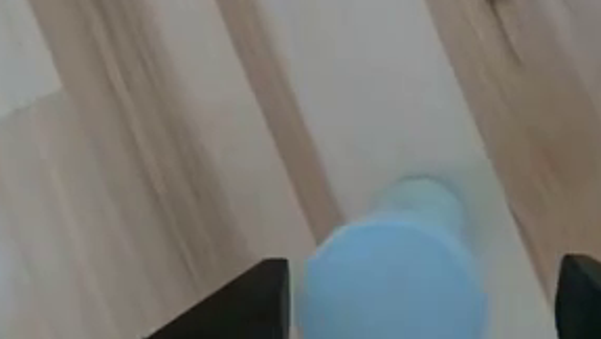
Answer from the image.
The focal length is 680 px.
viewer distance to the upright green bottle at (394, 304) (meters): 0.094
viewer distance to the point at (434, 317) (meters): 0.093
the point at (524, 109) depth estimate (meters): 0.144
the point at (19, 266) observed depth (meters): 0.177
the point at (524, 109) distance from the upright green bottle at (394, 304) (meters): 0.069
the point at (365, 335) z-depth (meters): 0.095
